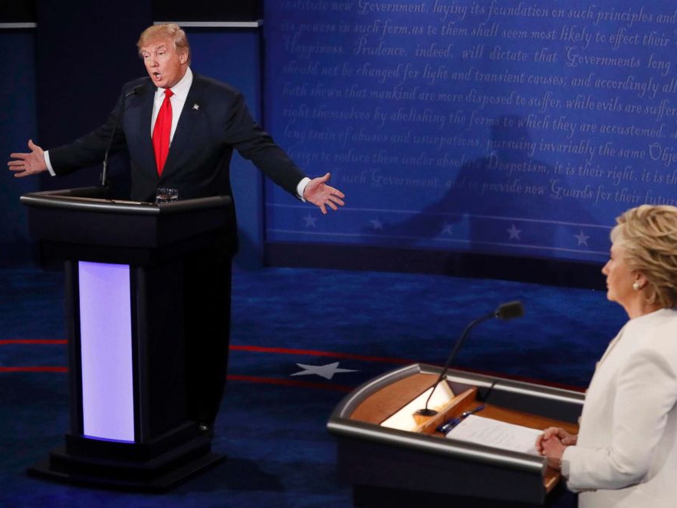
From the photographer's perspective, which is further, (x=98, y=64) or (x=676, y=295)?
(x=98, y=64)

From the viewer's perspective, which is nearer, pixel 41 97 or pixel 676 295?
pixel 676 295

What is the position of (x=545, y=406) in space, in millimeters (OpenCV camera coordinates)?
(519, 382, 5568)

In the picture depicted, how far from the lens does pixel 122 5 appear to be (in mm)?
16524

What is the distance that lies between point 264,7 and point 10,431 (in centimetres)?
766

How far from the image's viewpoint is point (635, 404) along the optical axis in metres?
4.36

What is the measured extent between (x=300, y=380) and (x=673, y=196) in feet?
15.4

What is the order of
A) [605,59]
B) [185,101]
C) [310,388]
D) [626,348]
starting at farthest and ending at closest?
[605,59], [310,388], [185,101], [626,348]

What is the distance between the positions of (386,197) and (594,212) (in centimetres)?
189

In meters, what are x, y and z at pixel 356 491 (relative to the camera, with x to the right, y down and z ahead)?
(0.04, 0.54, 5.02)

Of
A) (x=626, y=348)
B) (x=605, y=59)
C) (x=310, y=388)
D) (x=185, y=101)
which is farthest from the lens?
(x=605, y=59)

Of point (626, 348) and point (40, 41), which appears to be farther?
point (40, 41)

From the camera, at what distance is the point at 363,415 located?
5304 millimetres

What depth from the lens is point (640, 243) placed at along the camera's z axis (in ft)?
14.7

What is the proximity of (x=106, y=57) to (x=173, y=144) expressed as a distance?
7.83m

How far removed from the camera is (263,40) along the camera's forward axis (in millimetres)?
17238

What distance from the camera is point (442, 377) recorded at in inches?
219

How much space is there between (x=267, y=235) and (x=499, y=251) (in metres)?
2.02

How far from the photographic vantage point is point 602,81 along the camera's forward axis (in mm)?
15756

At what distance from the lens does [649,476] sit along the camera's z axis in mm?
4485

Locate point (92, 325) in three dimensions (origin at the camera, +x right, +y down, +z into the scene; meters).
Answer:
(-0.94, 0.27, 8.48)

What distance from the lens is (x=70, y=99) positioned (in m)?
16.8

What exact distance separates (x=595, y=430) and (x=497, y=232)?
12198 millimetres
